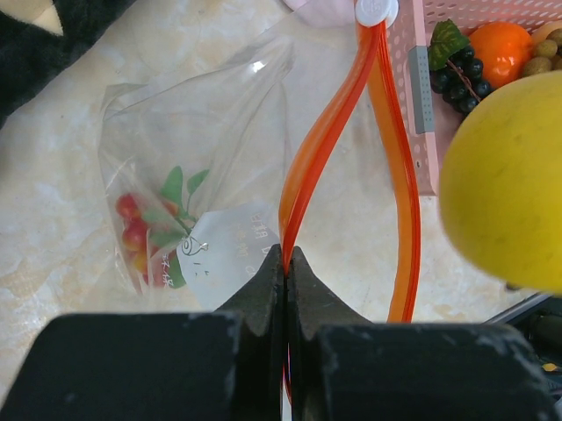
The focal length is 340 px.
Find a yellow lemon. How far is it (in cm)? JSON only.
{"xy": [500, 184], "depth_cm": 10.0}
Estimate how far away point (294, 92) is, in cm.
36.4
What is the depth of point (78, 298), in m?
0.304
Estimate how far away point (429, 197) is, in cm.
41.6
